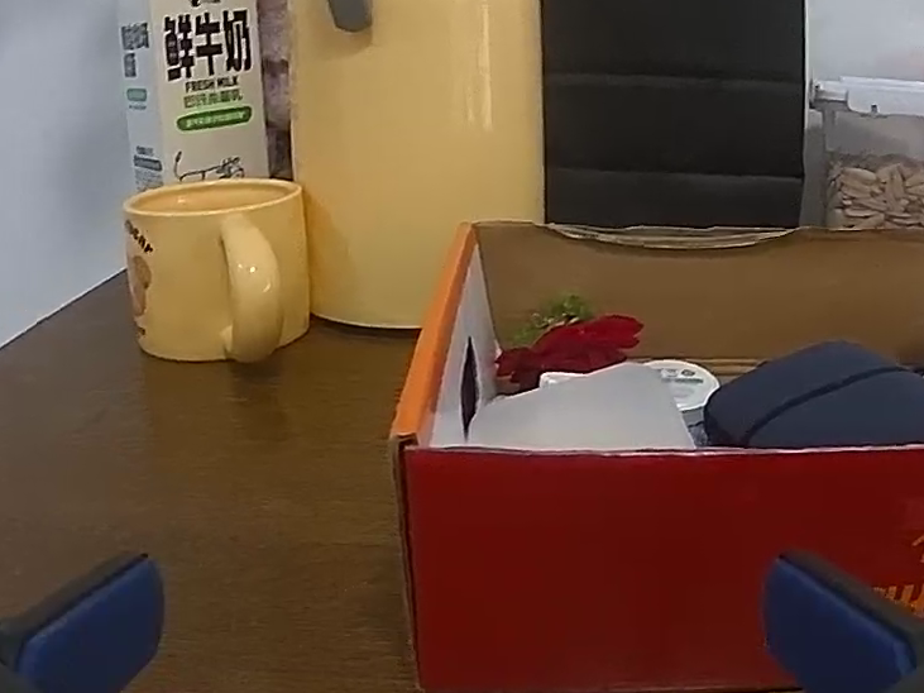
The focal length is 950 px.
How much distance separates the camera from the yellow mug located at <215, 254>, in m?
Answer: ~0.440 m
width check, the yellow mug located at <215, 254> vs 0.15 m: is it wider
Reply YES or NO.
Answer: NO
